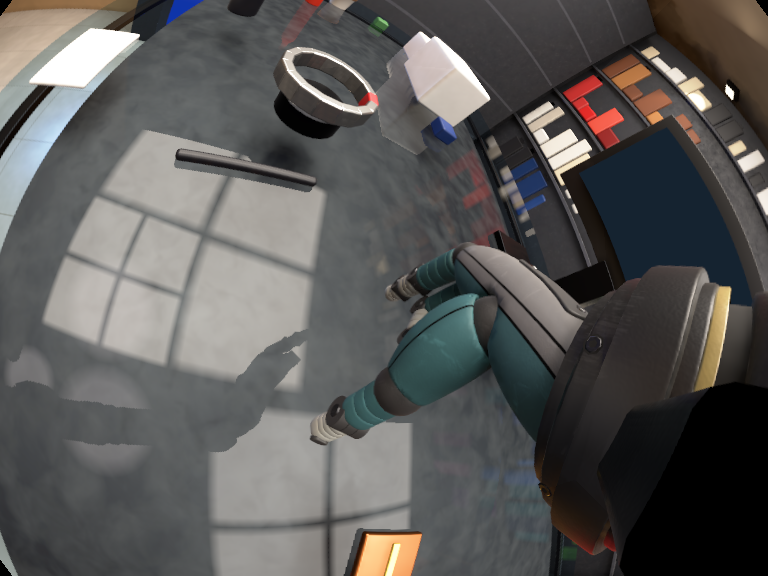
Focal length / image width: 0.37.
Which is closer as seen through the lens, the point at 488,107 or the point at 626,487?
the point at 626,487

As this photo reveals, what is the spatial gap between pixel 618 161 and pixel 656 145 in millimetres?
94

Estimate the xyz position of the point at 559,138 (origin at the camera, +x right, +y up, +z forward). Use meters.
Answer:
(1.431, 1.219, 1.778)

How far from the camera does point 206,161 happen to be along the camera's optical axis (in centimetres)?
18.9

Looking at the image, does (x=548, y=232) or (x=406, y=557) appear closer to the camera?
(x=406, y=557)

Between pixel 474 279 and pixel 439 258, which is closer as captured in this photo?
pixel 474 279

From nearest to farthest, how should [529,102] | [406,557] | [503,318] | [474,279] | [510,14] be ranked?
[503,318] → [474,279] → [406,557] → [510,14] → [529,102]

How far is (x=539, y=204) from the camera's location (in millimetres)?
1935

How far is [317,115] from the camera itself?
0.787 feet

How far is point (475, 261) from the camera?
9.6 cm

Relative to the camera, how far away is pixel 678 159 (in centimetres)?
26.7

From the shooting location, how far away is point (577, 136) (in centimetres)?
166.6

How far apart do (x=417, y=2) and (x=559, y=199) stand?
5.619 ft

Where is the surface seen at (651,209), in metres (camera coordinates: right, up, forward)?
(0.462, 0.135, 0.320)

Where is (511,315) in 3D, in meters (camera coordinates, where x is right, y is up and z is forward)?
(0.032, -0.007, 0.066)

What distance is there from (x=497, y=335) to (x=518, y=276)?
2.1cm

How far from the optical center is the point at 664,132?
281 millimetres

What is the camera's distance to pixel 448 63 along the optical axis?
0.478 metres

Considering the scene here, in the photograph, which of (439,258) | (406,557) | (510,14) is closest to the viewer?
(439,258)

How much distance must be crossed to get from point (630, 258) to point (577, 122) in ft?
7.144

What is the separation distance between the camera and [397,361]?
0.284ft

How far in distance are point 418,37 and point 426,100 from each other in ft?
1.290

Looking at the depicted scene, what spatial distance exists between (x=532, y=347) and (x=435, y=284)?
3.37 inches
